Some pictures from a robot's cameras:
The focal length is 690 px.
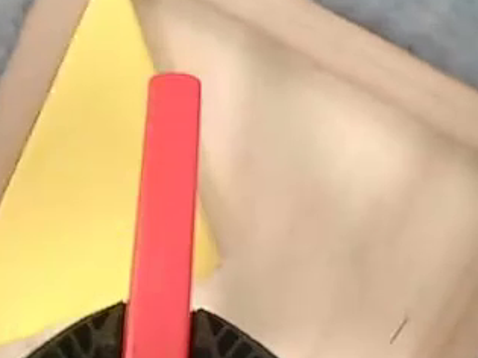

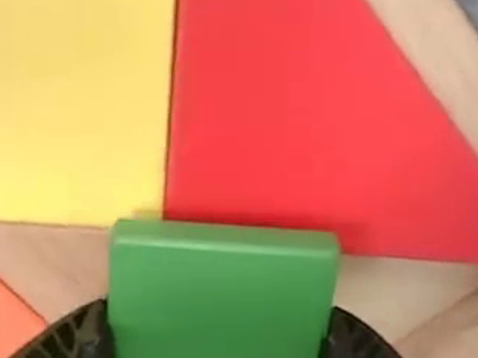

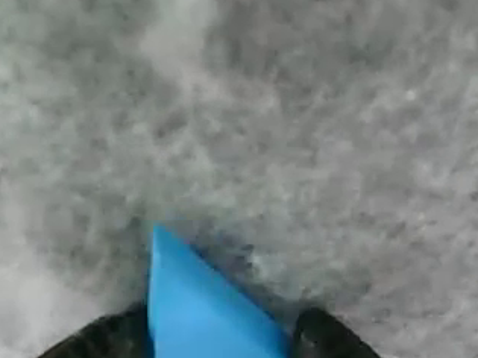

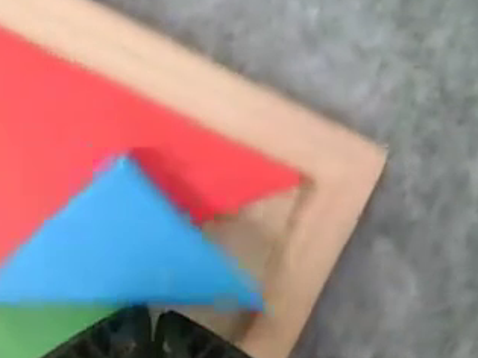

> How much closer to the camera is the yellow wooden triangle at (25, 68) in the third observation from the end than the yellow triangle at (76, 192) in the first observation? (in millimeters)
31 millimeters
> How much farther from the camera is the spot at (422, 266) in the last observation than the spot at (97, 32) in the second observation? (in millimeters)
21 millimeters
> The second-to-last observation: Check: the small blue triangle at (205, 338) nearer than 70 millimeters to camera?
no
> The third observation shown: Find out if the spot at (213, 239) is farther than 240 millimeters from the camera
no
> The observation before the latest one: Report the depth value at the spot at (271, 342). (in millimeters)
about 115 millimeters
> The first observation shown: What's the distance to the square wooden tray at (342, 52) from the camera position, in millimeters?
about 148 millimeters
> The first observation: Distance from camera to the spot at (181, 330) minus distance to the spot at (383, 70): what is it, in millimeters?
about -40 millimeters
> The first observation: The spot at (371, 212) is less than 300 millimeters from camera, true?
yes
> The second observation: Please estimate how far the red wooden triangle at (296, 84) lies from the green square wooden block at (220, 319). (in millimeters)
about 44 millimeters
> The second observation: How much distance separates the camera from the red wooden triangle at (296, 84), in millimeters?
about 121 millimeters
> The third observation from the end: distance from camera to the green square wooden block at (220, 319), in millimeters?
about 125 millimeters
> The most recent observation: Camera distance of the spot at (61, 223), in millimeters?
about 115 millimeters
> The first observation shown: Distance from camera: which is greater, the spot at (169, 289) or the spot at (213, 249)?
the spot at (213, 249)
